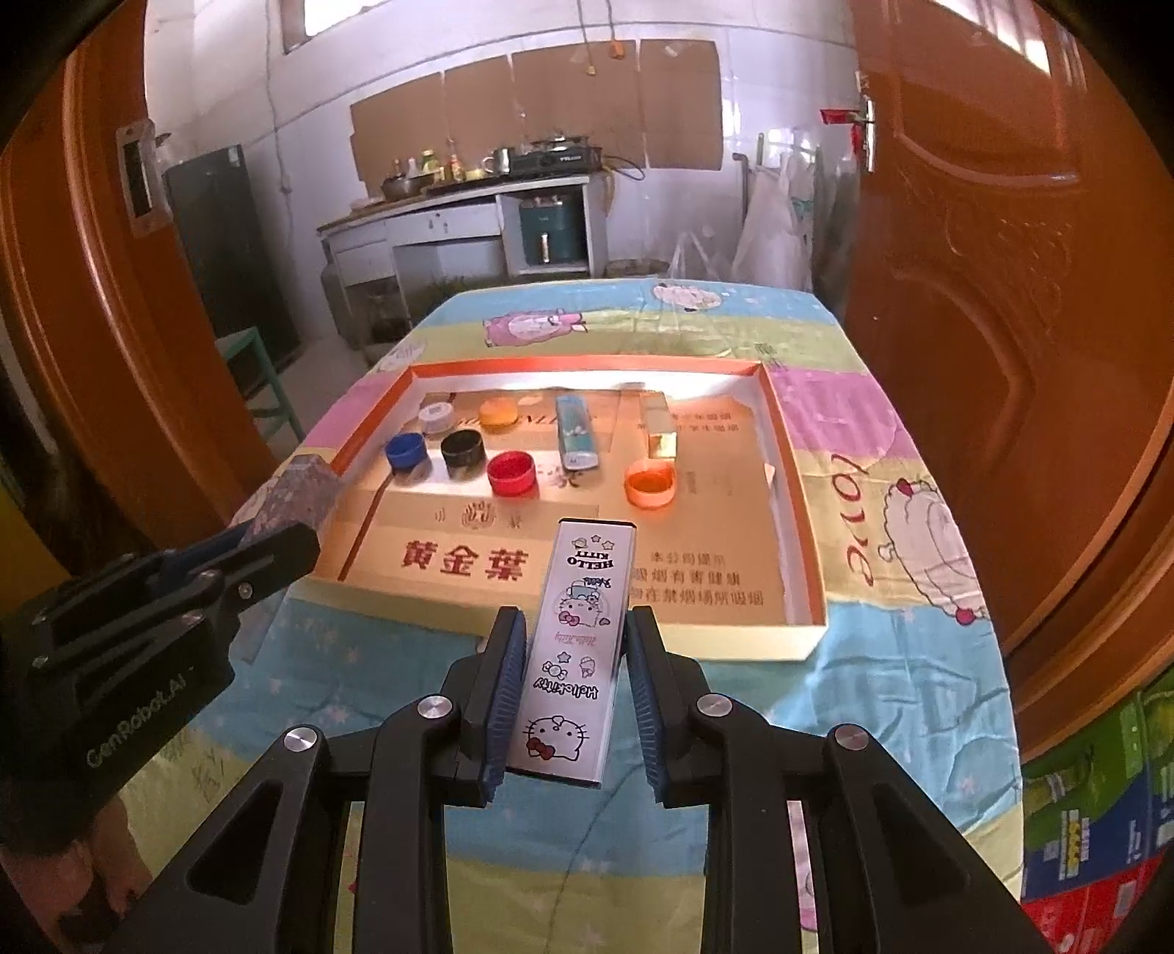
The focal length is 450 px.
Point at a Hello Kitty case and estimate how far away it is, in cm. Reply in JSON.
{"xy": [569, 690], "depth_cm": 10.7}
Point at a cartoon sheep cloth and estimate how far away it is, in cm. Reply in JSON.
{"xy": [927, 544], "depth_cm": 22.0}
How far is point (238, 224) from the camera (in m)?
1.643
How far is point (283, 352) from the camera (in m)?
2.263
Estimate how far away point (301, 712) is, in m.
0.187
